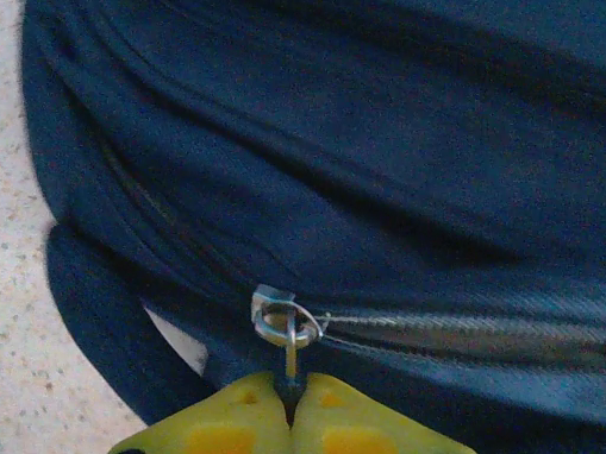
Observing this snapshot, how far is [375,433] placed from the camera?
0.070 metres

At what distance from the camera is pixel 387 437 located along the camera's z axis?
6.9 centimetres

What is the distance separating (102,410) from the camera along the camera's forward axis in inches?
6.82

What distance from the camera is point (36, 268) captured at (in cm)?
18.1

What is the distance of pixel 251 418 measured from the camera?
7.1 cm

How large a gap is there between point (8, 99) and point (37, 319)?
0.096 m

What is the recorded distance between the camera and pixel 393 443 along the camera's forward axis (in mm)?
68

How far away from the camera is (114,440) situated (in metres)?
0.172

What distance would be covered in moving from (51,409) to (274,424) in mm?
141

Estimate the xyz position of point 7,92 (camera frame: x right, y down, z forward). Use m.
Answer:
(-0.128, -0.059, 0.195)

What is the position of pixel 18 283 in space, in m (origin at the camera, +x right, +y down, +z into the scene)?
(-0.113, 0.022, 0.178)

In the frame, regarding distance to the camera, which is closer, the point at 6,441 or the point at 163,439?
the point at 163,439

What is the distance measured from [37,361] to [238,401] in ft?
0.440

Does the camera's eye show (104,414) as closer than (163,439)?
No

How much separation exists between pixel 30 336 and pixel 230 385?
131mm

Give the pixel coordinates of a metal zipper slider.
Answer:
(285, 316)

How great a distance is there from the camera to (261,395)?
80 millimetres
